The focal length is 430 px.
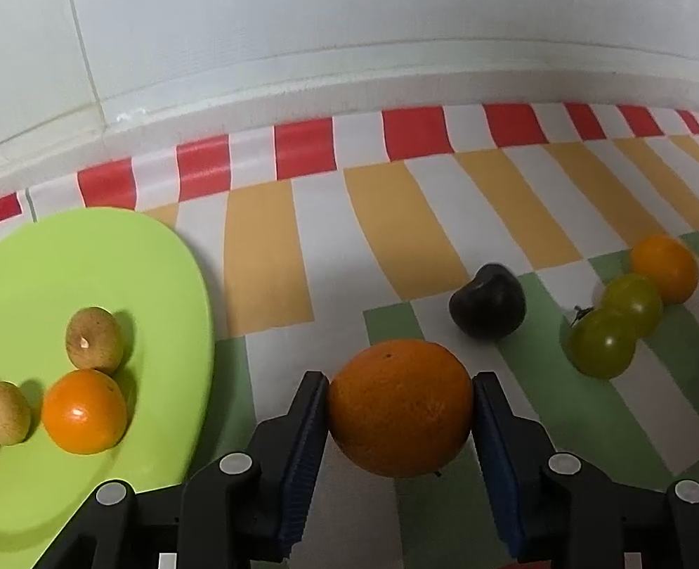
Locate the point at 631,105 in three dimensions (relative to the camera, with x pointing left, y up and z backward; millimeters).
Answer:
(-245, 158, -298)

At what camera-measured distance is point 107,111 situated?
9.26 inches

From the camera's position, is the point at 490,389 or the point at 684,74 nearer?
the point at 490,389

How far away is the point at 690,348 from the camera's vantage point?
0.503 feet

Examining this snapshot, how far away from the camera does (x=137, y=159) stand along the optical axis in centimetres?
24.6

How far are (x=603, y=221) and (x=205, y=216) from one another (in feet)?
0.748

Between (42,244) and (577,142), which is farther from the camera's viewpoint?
(577,142)

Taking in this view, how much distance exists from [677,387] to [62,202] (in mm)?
362

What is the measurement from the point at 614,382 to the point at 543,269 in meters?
0.066

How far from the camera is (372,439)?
95 millimetres

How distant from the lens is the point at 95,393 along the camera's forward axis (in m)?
0.129

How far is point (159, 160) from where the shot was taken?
0.248 m

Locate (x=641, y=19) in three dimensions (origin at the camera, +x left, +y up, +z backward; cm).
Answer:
(-24.6, 23.1, -25.6)

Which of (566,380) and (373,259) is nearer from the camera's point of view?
(566,380)

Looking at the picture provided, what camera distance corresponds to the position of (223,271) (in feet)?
0.674

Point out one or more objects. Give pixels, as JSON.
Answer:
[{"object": "green plate", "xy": [18, 513]}]

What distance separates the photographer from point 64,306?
0.187 meters

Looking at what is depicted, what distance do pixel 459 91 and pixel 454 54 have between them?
0.027 metres
